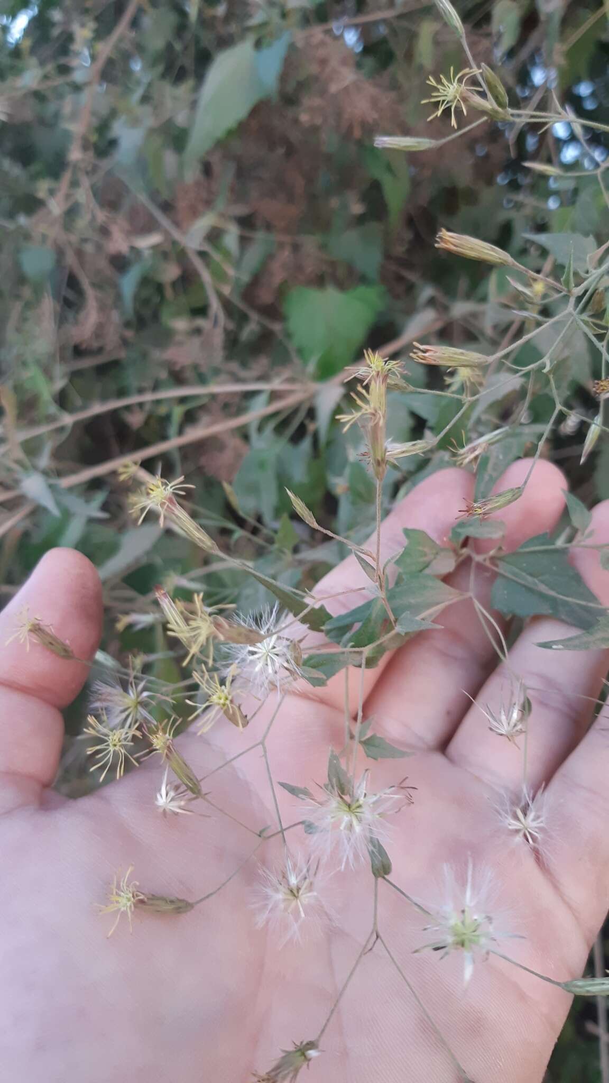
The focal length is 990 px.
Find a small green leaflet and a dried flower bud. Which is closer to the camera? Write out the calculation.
Small green leaflet: pixel (233, 91), depth ≈ 29.8 cm
Dried flower bud: pixel (472, 248), depth ≈ 20.4 cm
Compare the depths: 20.4 < 29.8
Answer: dried flower bud
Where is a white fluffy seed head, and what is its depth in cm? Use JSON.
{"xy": [466, 917], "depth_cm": 18.6}
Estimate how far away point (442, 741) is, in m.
0.28
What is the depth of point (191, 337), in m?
0.39
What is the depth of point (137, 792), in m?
0.25
